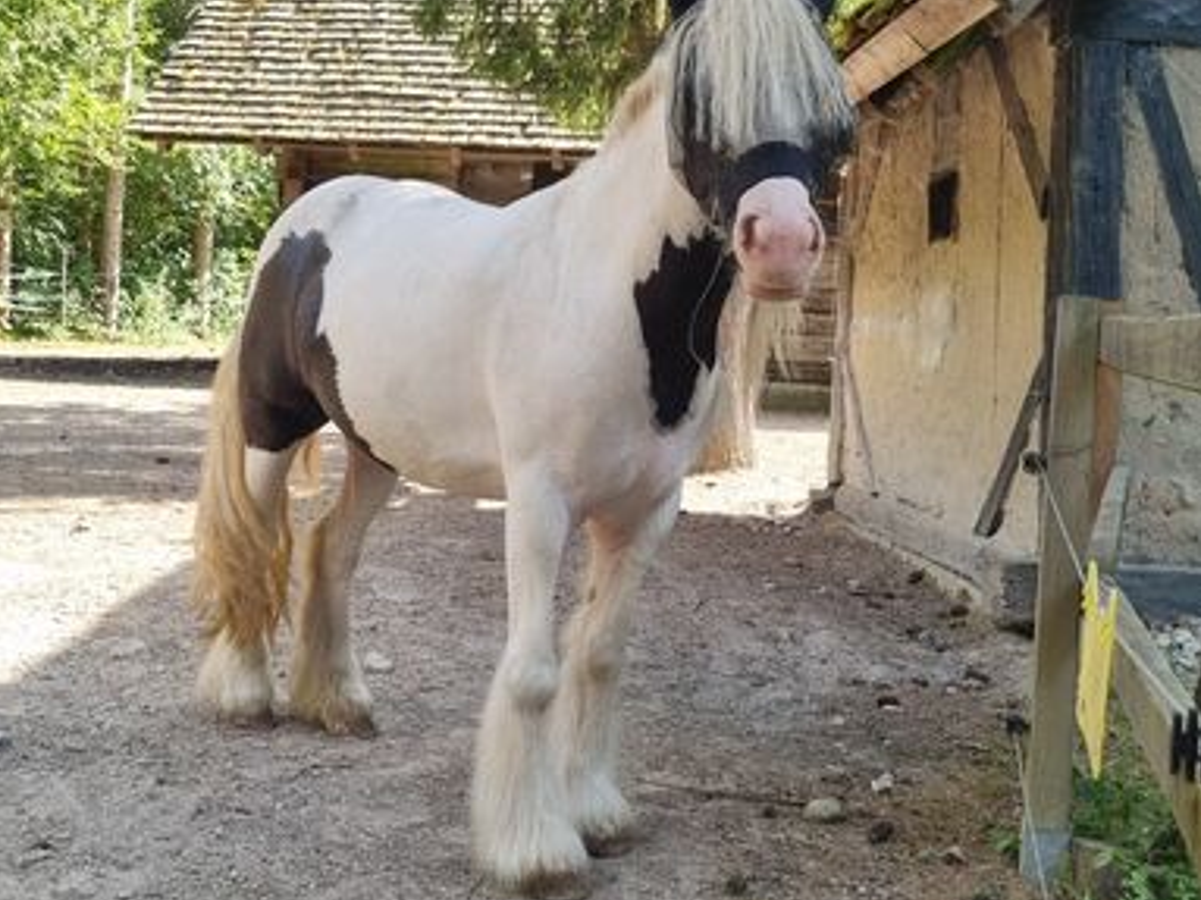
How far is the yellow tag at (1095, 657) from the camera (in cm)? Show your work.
Edge pixels: (1101, 577), (1089, 774)
True size ≈ 34.2 cm
Apparent size = √((1101 - 1089)² + (774 - 577)²) = 197 px
Focal length ≈ 1440 px
Distance = focal length · true size / apparent size = 1440 · 34.2 / 197 = 250.0 cm
